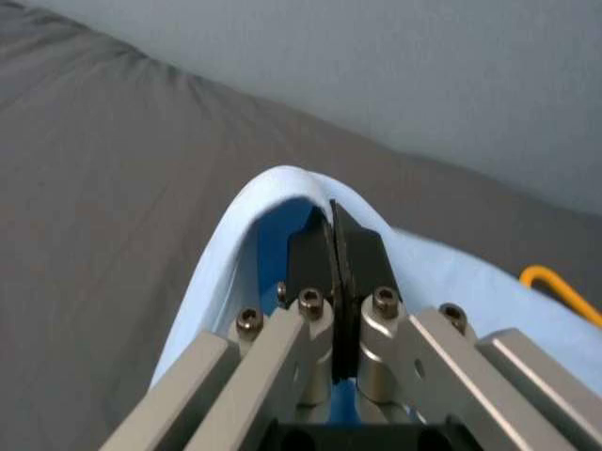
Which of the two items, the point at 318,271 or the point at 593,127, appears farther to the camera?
the point at 593,127

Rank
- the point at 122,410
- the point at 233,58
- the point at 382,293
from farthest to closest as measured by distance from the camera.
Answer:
the point at 233,58, the point at 122,410, the point at 382,293

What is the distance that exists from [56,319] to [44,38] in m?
0.45

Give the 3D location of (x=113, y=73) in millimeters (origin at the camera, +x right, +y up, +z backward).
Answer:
(-307, 192, -502)

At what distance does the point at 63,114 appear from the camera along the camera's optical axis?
43.6 centimetres

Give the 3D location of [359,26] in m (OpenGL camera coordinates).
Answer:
(0.082, 0.200, -0.403)

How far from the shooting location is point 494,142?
42.1cm

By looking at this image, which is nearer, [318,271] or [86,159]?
[318,271]

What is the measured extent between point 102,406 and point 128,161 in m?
0.24

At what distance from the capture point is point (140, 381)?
0.886ft

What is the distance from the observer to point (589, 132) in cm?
37.0

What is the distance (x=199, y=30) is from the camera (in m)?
0.50

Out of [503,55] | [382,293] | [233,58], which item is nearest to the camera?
[382,293]

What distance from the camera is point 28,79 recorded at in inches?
18.35

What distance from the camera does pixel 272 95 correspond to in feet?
1.69

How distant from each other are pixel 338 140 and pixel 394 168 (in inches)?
3.65

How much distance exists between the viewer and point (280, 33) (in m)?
0.45

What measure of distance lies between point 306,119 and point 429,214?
0.22 metres

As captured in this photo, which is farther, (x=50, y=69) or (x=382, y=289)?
(x=50, y=69)

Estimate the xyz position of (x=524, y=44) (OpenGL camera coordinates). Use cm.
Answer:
(25.9, 15.7, -34.6)

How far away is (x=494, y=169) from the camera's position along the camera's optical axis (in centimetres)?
44.2

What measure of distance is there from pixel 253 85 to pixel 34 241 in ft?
1.13
